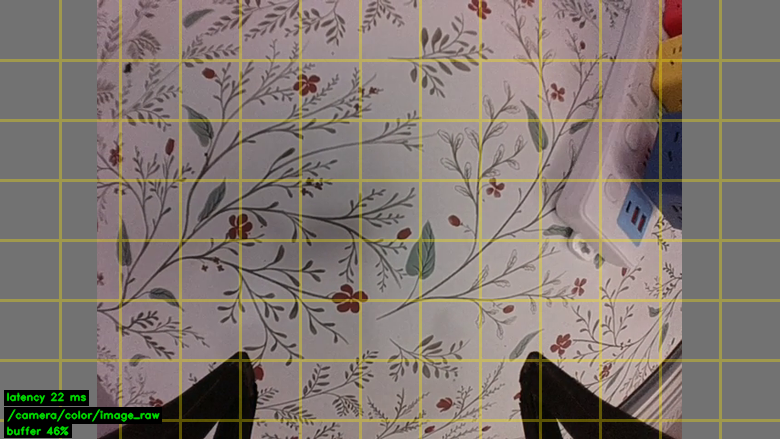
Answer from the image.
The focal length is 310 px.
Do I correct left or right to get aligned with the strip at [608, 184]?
The strip at [608, 184]? right.
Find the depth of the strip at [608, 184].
16.0 centimeters, roughly.
